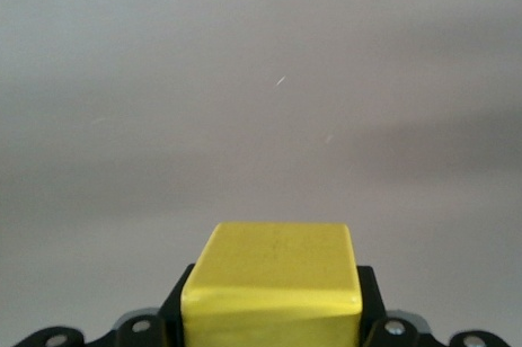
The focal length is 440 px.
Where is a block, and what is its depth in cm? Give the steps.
Location: (272, 292)
Edge pixels: (182, 310), (361, 310)
Size in pixels = 361 - 182 = 179 px
Physical size ≈ 5.1 cm
Distance from the camera = focal length × physical size / size in pixels = 440 × 5.1 / 179 = 12.5 cm
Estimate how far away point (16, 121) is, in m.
0.401
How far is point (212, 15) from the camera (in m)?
0.364
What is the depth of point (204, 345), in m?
0.124
